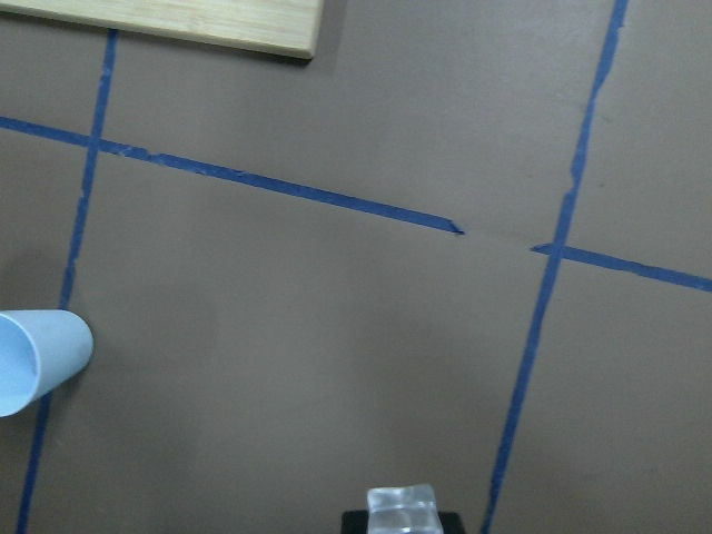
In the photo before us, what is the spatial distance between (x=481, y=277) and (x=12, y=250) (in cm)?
40.7

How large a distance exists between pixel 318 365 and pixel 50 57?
13.80 inches

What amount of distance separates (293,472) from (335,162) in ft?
0.862

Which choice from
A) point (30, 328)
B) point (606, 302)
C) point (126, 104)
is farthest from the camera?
point (126, 104)

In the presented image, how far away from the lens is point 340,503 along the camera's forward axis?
1.426ft

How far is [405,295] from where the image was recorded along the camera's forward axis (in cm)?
42.0

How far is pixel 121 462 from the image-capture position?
1.485 ft

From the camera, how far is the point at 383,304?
1.384 ft

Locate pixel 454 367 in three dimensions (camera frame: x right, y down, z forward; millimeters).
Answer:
(79, 83, 419)

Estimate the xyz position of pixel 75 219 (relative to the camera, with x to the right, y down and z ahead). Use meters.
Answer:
(-0.245, -0.040, 0.446)

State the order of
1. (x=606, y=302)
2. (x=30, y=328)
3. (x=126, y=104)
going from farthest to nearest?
(x=126, y=104)
(x=606, y=302)
(x=30, y=328)

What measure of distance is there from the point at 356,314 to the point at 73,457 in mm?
286

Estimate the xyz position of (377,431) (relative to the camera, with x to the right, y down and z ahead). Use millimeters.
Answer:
(17, 138, 428)

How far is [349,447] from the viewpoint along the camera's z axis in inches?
16.96

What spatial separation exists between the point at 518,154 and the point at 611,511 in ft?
0.967

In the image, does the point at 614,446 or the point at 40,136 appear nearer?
the point at 614,446

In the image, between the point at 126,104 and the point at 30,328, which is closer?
the point at 30,328

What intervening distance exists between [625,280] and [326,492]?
0.298m

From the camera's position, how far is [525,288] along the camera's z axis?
1.344 ft

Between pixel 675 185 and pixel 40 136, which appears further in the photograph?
pixel 40 136

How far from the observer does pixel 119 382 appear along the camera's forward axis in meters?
0.450

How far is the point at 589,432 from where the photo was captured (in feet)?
1.345

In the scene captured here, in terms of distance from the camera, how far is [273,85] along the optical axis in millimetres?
422
